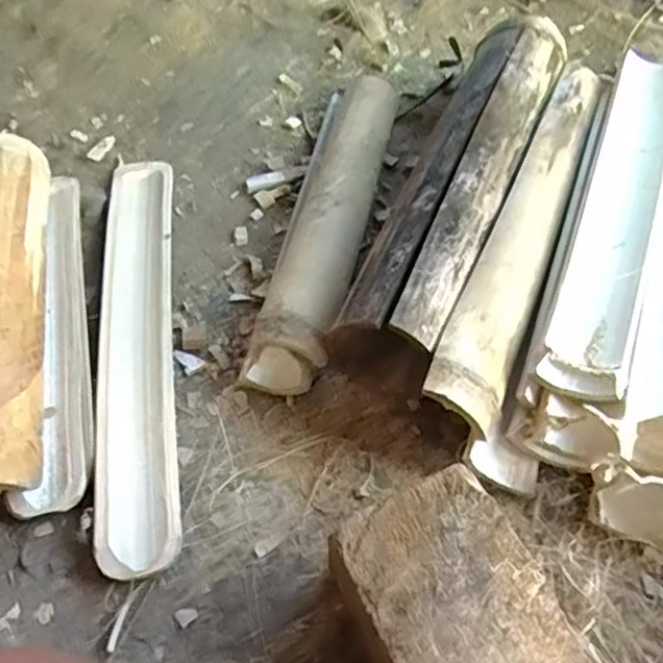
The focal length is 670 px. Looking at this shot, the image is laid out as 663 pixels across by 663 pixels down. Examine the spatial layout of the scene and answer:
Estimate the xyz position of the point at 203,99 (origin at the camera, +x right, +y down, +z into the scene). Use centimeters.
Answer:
(-16.5, -29.9, 86.2)

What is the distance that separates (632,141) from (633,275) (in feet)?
0.63

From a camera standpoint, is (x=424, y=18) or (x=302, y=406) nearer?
(x=302, y=406)

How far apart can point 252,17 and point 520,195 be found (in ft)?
1.82

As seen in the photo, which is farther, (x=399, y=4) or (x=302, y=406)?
(x=399, y=4)

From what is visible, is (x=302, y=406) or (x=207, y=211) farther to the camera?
(x=207, y=211)

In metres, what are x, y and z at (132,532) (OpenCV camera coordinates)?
(-0.154, 0.156, 0.519)

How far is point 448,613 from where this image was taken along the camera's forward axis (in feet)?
1.31

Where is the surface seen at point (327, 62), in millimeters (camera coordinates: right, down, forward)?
(-5, -363, 903)

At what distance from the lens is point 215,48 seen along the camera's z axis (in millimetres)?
924

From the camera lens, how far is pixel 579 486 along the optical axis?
0.54m

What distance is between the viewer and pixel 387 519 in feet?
1.41

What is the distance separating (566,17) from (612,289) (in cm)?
56.1

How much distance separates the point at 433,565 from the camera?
414 millimetres

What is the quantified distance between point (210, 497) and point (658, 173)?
1.733 feet

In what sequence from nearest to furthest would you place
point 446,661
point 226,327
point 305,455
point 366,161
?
1. point 446,661
2. point 305,455
3. point 226,327
4. point 366,161

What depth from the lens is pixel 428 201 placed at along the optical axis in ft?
1.97

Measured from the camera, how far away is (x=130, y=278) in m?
0.69

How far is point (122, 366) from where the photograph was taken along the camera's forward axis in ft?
2.06

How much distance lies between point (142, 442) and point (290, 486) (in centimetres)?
13.3

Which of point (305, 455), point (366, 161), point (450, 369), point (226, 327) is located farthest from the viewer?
point (366, 161)

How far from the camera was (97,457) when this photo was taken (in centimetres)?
55.9
